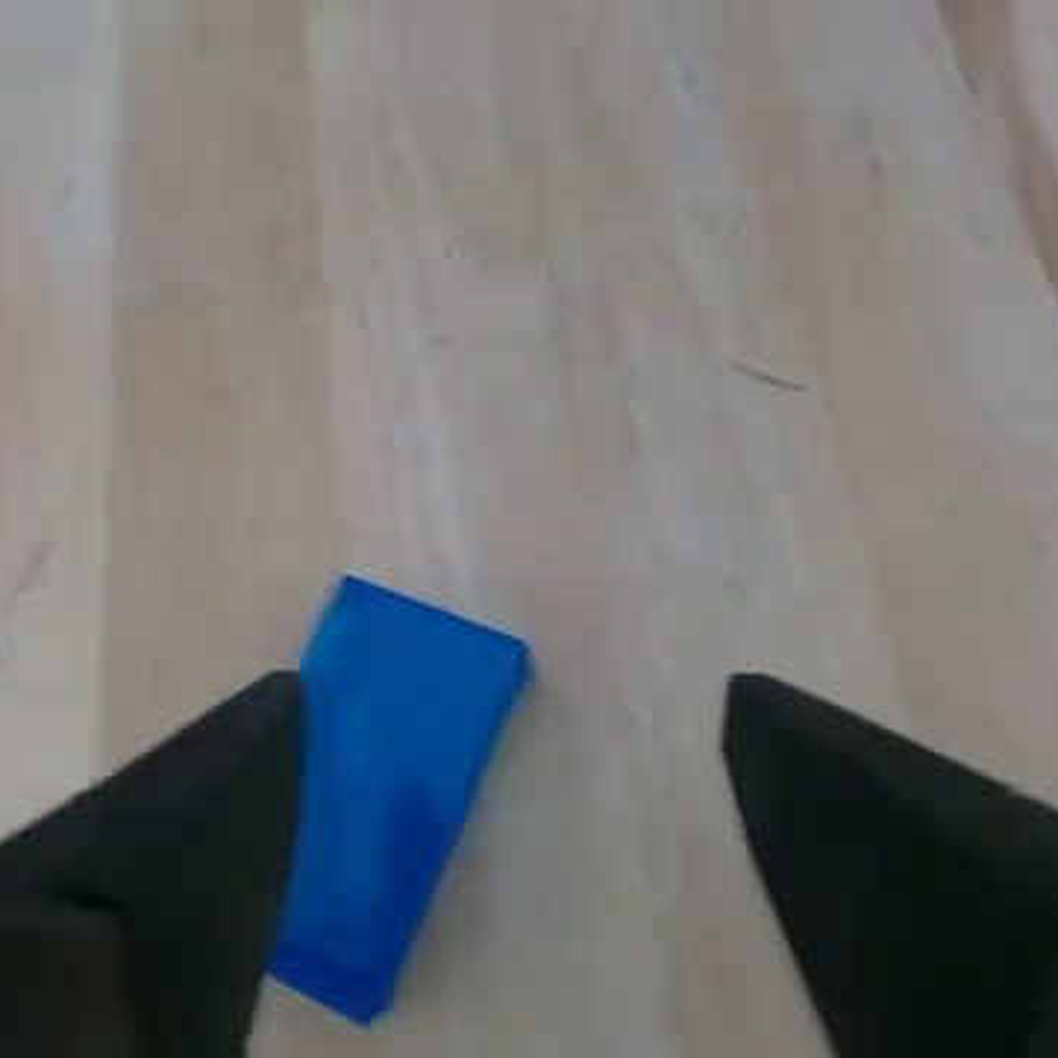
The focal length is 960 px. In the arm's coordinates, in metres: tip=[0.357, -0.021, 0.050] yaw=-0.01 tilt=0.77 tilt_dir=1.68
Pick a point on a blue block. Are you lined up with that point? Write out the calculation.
Blue block: at (395, 780)
Where the gripper would land if lowered straight down: (526, 783)
Error right in the picture ≈ -0.019 m
Error up in the picture ≈ -0.002 m
Picture right, in the arm's axes = (cos(yaw), sin(yaw)) = (cos(-0.01), sin(-0.01)) = (1.000, -0.010)
Picture up, in the arm's axes = (-sin(yaw), cos(yaw)) = (0.010, 1.000)
Move = error right × picture right + error up × picture up = -0.019 × (1.000, -0.010) + (-0.002) × (0.010, 1.000) = (-0.019, -0.002) m
New position = tip + move = (0.357, -0.021) + (-0.019, -0.002) = (0.338, -0.023) m
Distance to move = √((-0.019)² + (-0.002)²) = 0.019 m
Lined up (within 0.02 m)? 0.019 < 0.02, so yes
